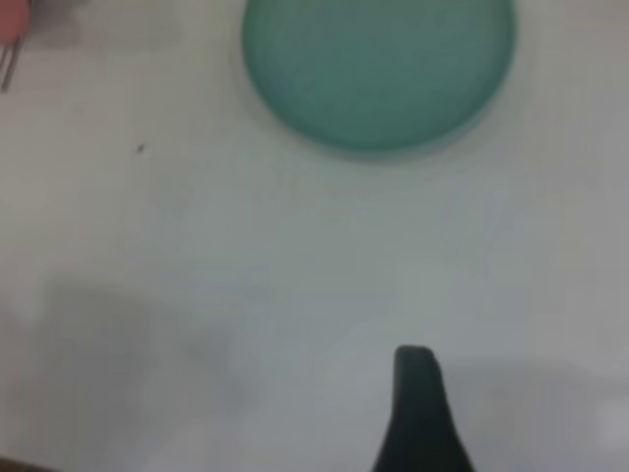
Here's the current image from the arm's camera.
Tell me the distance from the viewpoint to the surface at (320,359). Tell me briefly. About 0.405 metres from the camera.
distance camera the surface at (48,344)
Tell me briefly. Around 0.438 metres.
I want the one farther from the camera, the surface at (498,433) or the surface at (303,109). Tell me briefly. Farther: the surface at (303,109)
